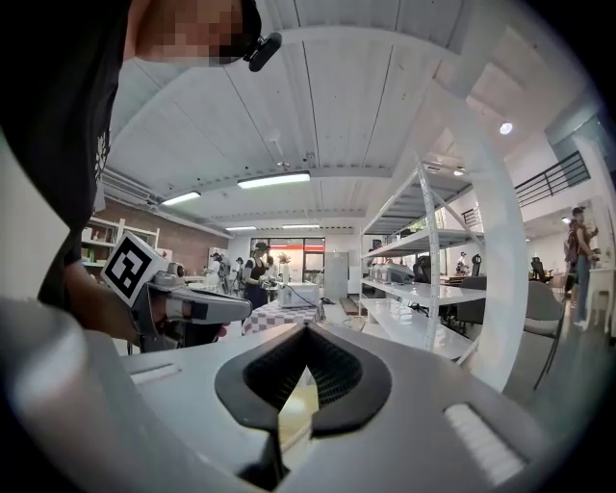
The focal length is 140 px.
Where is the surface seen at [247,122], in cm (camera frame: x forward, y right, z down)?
(134.8, -70.8, -154.3)

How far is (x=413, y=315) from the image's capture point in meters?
1.492

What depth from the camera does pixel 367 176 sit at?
211.4cm

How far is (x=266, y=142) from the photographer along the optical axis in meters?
1.708

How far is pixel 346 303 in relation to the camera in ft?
14.311

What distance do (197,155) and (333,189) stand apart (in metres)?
2.623

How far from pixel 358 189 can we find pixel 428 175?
2288 millimetres

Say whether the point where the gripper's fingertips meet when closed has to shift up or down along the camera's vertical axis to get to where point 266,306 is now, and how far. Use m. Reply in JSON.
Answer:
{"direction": "down", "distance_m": 0.558}

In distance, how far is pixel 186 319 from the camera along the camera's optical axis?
0.130m

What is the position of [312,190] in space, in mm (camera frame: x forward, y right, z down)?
(3026, 125, -1315)

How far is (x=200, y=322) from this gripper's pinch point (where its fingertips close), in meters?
0.123

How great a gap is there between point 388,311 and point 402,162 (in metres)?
2.119

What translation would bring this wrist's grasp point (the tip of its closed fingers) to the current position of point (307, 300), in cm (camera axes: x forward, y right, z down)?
(142.5, 1.7, 49.5)

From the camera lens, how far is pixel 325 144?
1760 mm

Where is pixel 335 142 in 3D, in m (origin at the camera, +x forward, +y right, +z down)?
(1.690, 0.392, -1.477)

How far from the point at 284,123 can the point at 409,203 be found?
1.680m

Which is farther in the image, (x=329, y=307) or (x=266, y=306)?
(x=329, y=307)

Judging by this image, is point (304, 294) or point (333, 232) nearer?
point (304, 294)

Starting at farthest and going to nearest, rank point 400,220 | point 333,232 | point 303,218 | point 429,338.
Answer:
point 333,232
point 303,218
point 400,220
point 429,338

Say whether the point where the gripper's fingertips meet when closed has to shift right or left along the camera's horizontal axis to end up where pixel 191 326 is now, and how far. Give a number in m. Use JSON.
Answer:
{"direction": "left", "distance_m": 0.149}

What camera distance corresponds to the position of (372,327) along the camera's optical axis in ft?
7.386

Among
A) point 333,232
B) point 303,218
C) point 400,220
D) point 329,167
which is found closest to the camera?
point 400,220

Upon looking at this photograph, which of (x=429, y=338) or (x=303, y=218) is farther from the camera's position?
(x=303, y=218)

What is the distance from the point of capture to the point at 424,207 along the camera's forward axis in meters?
1.267

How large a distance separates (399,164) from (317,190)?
67.75 inches

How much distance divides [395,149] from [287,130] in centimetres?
152.9

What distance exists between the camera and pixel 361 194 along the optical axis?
3143 millimetres
